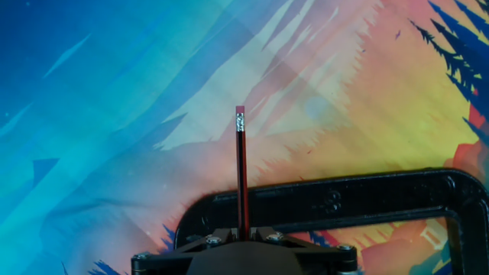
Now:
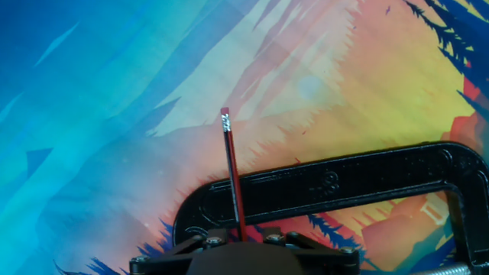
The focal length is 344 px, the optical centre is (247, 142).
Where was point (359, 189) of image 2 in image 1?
[360, 212]
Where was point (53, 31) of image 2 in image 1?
[63, 42]
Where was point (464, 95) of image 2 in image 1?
[470, 123]
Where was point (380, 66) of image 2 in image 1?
[388, 90]
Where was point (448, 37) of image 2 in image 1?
[457, 64]
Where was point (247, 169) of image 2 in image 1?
[252, 184]
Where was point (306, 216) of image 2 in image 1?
[308, 233]
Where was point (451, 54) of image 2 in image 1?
[459, 81]
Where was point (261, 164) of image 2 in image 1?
[265, 182]
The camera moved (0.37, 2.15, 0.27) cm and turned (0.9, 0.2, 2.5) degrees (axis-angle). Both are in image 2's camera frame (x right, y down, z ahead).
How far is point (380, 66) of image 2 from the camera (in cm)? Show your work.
In image 1: (388, 90)
Lens distortion: small
With the camera's turn undone = (388, 90) rotated by (-0.9, -0.2, -2.5) degrees = (384, 90)
Parallax in y = 90 - 66 = 24 px
Pixels from centre = 90 - 142 = -52 px
Depth = (focal length * move down - pixels from centre * move ahead) / parallax = (344 * 2.15 - (-52) * 0.27) / 24 = (739.6 - (-14.04)) / 24 = 753.64 / 24 = 31.4 cm
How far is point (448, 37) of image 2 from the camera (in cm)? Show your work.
In image 1: (457, 64)
Lens distortion: small
With the camera's turn undone = (457, 64) rotated by (-0.9, -0.2, -2.5) degrees = (451, 61)
Parallax in y = 61 - 37 = 24 px
Pixels from centre = 61 - 142 = -81 px
Depth = (focal length * move down - pixels from centre * move ahead) / parallax = (344 * 2.15 - (-81) * 0.27) / 24 = (739.6 - (-21.87)) / 24 = 761.47 / 24 = 31.7 cm
